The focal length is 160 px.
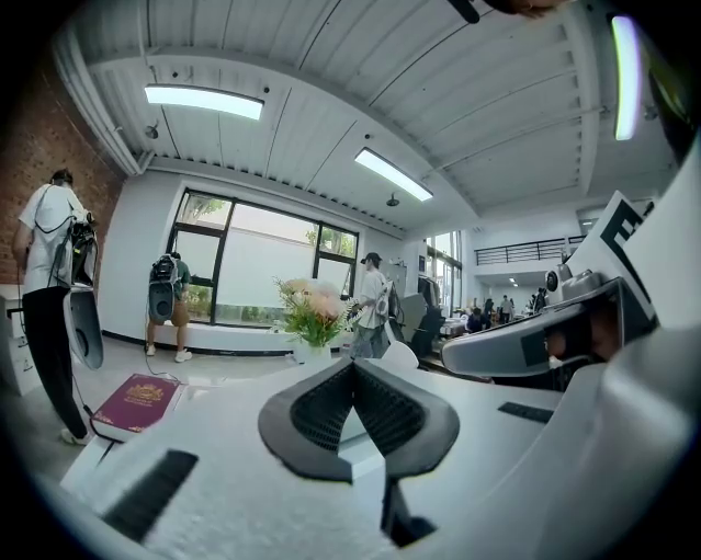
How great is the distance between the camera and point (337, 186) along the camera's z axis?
260.1 centimetres

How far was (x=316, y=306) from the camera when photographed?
13.61 inches

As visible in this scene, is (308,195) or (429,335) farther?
(308,195)

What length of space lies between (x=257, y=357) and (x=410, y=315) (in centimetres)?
294.6

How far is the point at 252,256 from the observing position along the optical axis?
2657 mm

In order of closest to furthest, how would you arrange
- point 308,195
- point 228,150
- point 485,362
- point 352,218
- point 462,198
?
point 485,362
point 228,150
point 462,198
point 308,195
point 352,218

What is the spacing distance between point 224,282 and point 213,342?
982 millimetres

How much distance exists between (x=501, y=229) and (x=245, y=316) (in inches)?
393.25

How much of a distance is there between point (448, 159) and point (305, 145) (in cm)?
180.7

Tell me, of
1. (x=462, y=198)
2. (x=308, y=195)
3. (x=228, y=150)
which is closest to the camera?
(x=228, y=150)

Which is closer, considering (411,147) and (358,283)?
(411,147)

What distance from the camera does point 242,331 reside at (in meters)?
2.269

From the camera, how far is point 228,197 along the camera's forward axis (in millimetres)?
2368

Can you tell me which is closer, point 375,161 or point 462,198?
point 375,161

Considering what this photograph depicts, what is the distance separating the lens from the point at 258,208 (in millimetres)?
2692

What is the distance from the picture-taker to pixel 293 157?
1.932 m

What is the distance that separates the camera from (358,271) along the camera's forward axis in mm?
3740

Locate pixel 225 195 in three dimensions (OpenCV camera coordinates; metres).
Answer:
(-2.204, -1.483, 2.325)

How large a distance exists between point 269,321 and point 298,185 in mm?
2487

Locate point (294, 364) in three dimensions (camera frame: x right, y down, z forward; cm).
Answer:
(-85.5, 129.4, 231.0)

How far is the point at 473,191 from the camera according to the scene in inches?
83.36

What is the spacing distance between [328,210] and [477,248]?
25.447 feet

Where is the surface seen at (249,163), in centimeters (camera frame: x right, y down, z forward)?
(-155.1, -178.1, 199.8)
